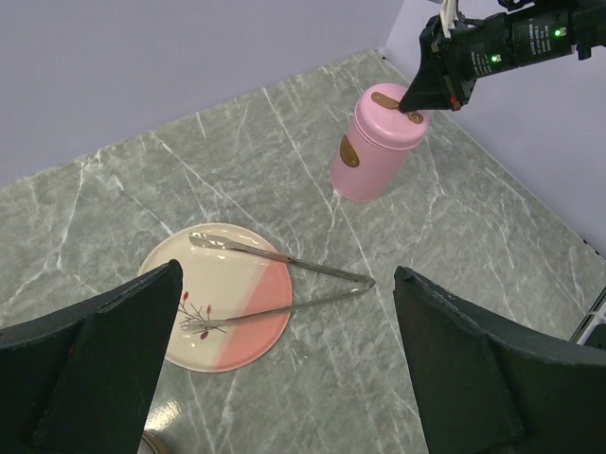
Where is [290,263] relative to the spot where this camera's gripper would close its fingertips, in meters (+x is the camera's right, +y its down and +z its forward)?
(-0.011, 0.033, 0.409)

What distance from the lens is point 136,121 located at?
23.57 inches

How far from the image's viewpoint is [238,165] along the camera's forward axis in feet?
2.065

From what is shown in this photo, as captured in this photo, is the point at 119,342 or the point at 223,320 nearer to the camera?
the point at 119,342

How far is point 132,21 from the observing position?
47.4 centimetres

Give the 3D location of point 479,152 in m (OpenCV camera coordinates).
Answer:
(0.380, -0.164, 0.788)

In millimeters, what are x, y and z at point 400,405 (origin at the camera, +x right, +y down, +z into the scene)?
(132, 237, 495)

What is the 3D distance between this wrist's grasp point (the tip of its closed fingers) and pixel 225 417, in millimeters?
371

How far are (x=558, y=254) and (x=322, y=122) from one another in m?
0.515

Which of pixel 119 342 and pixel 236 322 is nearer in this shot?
pixel 119 342

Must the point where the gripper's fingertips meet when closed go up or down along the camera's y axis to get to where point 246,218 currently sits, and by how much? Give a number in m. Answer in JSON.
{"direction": "up", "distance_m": 0.034}

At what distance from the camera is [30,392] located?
6.8 cm

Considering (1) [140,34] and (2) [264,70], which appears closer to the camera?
(1) [140,34]

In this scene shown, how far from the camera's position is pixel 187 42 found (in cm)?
55.1

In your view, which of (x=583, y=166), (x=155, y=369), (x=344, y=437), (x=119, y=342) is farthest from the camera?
(x=583, y=166)

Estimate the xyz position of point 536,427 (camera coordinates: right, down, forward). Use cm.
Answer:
(3.9, 3.3, 6.2)

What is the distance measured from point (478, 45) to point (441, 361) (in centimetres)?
40.9

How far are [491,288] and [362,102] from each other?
378 millimetres

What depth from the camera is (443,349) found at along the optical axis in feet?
0.319

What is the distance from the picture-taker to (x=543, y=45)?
365 millimetres

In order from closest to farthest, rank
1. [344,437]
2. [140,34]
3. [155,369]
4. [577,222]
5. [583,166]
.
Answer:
[155,369] → [344,437] → [140,34] → [583,166] → [577,222]

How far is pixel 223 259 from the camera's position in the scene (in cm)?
53.2

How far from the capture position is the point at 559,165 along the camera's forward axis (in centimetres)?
74.0

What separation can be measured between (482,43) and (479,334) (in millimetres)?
415

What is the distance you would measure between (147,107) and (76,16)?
0.174 meters

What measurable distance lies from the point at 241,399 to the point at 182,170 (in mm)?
358

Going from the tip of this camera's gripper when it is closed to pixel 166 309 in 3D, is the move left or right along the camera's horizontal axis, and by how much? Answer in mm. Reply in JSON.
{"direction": "left", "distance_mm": 43}
